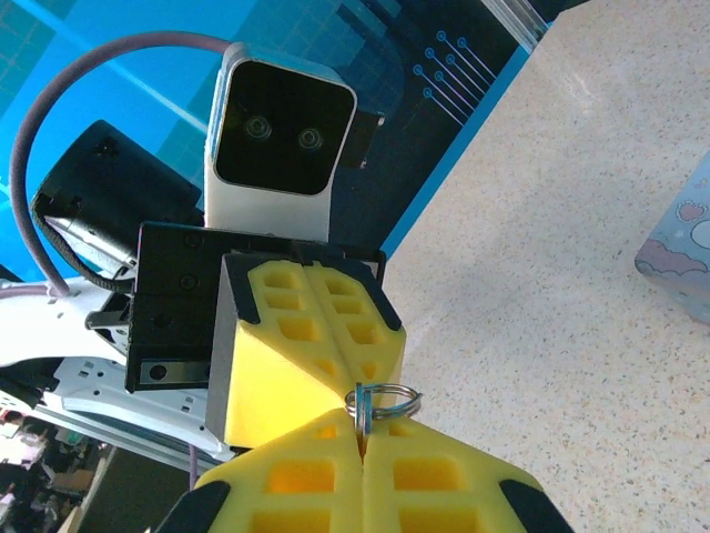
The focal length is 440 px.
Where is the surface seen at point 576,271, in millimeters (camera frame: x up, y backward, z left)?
(0, -426, -217)

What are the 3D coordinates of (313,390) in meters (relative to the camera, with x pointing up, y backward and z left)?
(-0.028, -0.101, 0.010)

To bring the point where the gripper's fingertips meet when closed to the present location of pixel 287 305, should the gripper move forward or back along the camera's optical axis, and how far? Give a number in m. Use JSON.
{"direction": "forward", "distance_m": 0.033}

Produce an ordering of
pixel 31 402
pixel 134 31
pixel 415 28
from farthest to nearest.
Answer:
pixel 415 28 > pixel 134 31 > pixel 31 402

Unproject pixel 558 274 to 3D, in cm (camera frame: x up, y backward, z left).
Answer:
(-0.4, -44.2, -20.6)

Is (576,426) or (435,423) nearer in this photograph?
(576,426)

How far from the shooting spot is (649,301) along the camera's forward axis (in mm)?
351

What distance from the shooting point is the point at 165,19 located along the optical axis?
649 millimetres

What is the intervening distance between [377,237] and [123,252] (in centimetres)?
65.2

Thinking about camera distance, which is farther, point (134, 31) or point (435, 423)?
point (134, 31)

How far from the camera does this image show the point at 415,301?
0.627m

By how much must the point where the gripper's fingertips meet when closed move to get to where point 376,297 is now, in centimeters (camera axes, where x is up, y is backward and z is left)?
(2.6, -4.8, -0.5)

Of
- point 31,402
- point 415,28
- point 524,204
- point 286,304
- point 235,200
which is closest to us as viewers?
point 286,304

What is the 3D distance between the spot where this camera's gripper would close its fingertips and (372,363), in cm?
2.3

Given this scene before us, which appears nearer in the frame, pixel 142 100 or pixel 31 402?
pixel 31 402

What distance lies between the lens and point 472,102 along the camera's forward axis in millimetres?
830

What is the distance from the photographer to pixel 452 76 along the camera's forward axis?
804mm

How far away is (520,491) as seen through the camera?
61 millimetres

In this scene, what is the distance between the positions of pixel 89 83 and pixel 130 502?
186.4 centimetres

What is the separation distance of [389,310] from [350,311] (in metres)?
0.013

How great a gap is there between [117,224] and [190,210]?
35 mm

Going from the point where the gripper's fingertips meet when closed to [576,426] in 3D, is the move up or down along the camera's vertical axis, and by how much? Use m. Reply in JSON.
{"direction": "down", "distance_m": 0.090}

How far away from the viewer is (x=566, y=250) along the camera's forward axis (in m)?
0.451

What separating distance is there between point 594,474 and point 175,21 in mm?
771

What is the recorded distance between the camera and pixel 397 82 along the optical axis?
77.7 cm

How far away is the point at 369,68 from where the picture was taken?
75.6cm

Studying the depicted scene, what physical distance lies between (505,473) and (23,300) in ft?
1.270
